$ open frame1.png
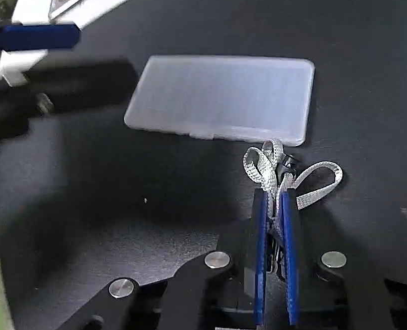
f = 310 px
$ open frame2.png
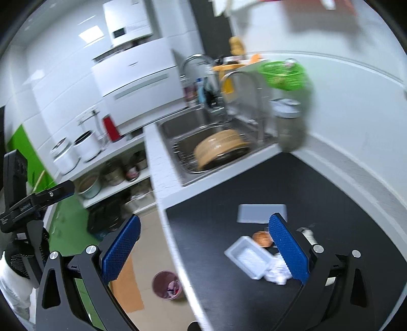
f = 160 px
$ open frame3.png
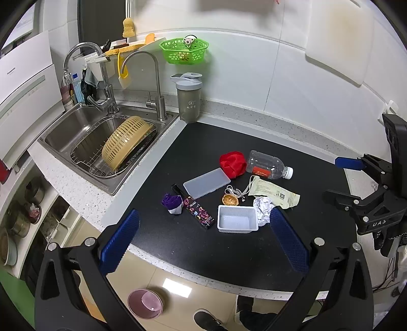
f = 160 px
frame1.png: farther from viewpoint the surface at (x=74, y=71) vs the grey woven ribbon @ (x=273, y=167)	grey woven ribbon @ (x=273, y=167)
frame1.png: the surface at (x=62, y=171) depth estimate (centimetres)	20
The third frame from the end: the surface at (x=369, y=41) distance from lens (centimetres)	16
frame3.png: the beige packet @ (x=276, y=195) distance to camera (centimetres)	33
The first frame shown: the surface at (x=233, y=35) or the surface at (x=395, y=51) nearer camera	surface at (x=395, y=51)
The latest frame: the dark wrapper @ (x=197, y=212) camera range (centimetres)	31
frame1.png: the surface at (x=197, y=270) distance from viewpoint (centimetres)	8
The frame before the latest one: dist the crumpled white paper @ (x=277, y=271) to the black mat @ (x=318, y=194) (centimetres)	25
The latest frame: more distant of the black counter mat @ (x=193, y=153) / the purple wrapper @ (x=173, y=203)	black counter mat
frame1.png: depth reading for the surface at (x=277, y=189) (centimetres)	14
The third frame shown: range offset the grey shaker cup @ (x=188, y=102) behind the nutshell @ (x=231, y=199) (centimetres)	14
